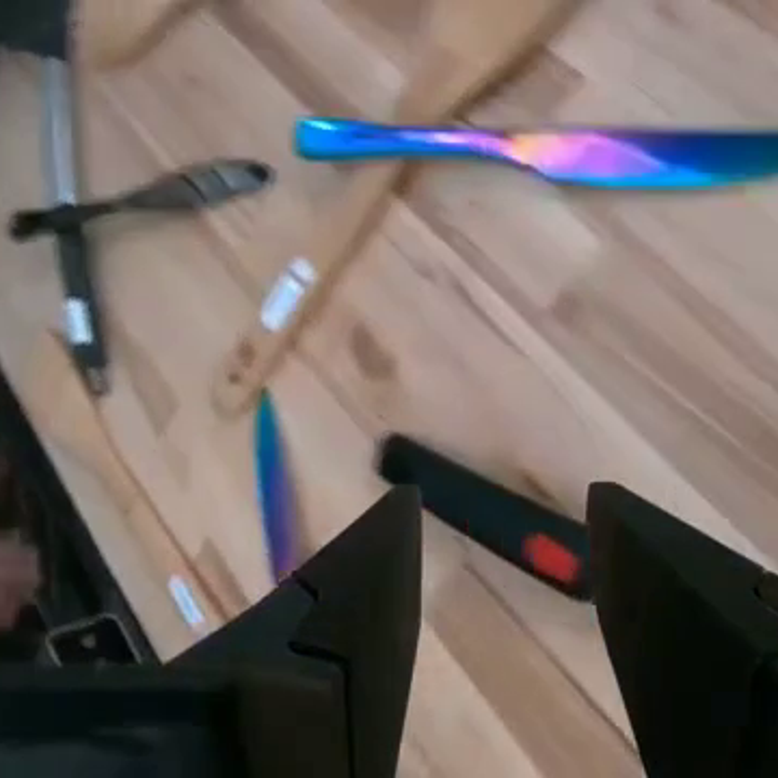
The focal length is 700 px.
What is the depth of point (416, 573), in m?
0.093
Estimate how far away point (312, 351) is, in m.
0.351
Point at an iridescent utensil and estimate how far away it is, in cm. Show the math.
Position in the image: (604, 158)
Endpoints: (562, 182), (563, 128)
Size in pixels = √((563 - 562)² + (182 - 128)²) = 54 px
Physical size ≈ 2.1 cm
Depth = focal length × physical size / size in pixels = 700 × 2.1 / 54 = 27.2 cm
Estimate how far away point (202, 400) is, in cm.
39.9
